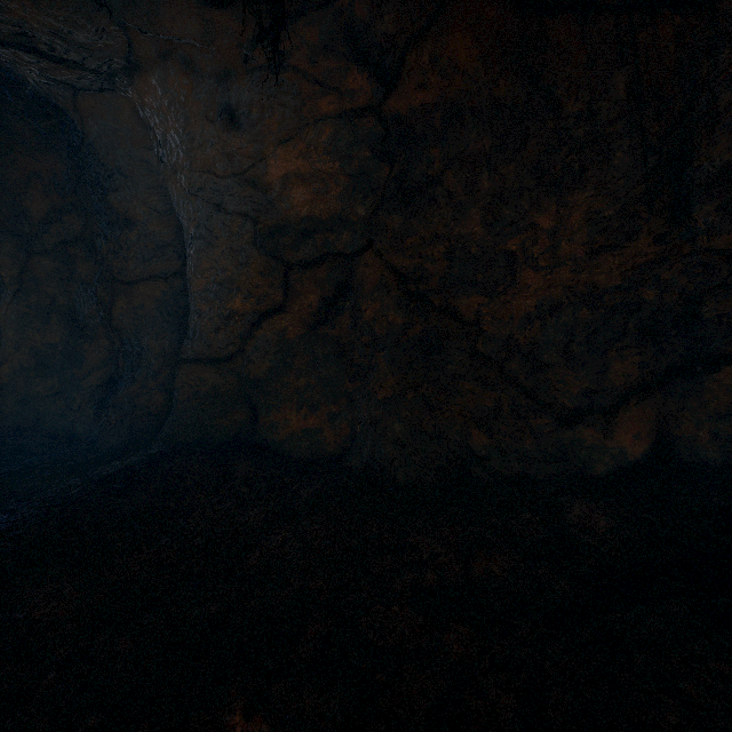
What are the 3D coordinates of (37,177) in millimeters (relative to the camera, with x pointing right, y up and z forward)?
(-5008, 2865, 5574)

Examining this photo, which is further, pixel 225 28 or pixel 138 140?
pixel 138 140

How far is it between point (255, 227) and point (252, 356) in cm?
168

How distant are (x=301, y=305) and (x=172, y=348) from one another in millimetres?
2155

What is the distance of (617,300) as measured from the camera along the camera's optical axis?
3.91 m

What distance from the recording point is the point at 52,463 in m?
4.38

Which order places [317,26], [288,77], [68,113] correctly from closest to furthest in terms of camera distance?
[317,26]
[288,77]
[68,113]

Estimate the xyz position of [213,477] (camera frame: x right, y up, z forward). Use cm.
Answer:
(-154, -112, 369)

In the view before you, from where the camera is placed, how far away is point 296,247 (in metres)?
4.69

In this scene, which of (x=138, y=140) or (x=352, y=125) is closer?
(x=352, y=125)

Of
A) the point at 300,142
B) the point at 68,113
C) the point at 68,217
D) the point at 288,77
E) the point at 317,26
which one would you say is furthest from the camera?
the point at 68,217

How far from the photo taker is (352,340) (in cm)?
452

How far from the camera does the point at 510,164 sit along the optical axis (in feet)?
12.1

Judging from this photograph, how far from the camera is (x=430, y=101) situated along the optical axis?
3664mm

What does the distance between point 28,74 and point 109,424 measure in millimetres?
4402

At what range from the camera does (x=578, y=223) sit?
3.74 metres

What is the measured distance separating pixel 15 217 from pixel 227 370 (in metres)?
4.65

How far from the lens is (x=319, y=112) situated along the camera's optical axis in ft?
13.6

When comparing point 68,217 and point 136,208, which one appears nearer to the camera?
point 136,208

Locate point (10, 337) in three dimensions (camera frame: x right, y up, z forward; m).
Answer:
(-5.89, 0.46, 6.07)

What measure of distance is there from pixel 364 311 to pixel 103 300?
4164 millimetres

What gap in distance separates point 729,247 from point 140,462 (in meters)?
6.05

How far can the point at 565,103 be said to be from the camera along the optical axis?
3434mm
